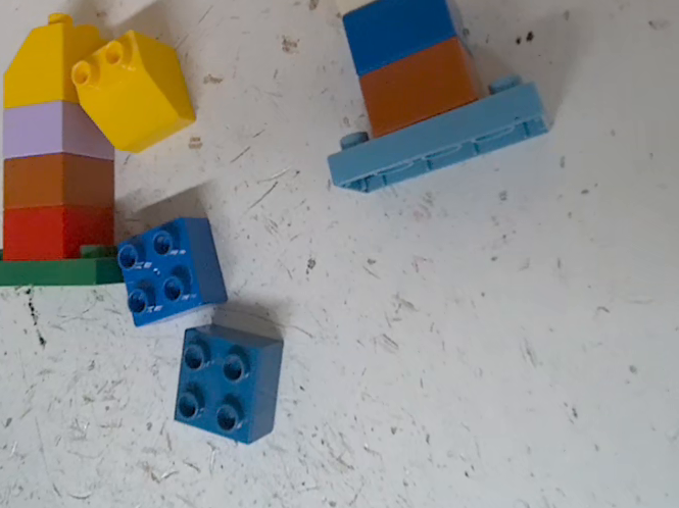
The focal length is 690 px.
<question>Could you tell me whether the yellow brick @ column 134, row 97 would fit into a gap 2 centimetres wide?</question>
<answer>No.</answer>
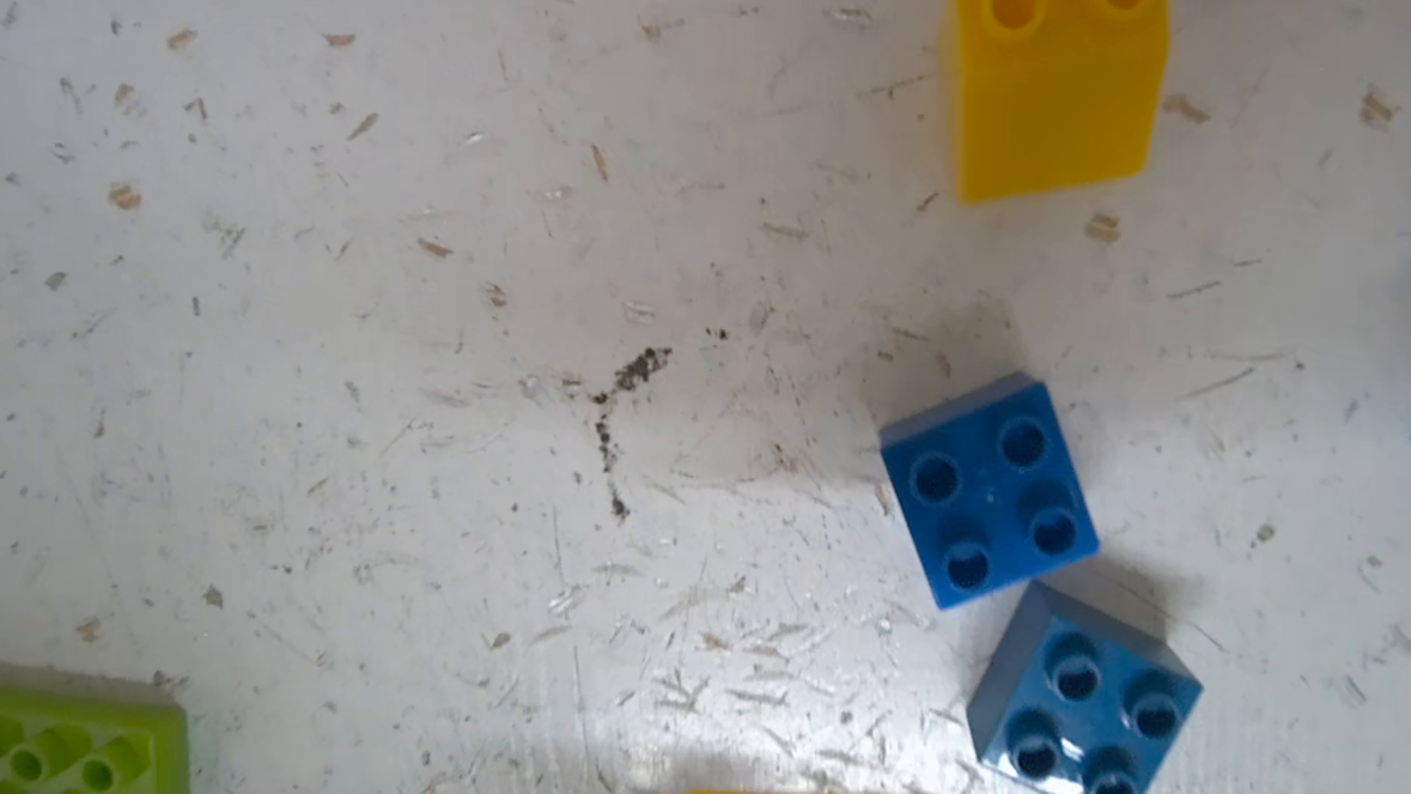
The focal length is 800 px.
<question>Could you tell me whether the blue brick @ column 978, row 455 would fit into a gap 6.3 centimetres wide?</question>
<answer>Yes.</answer>
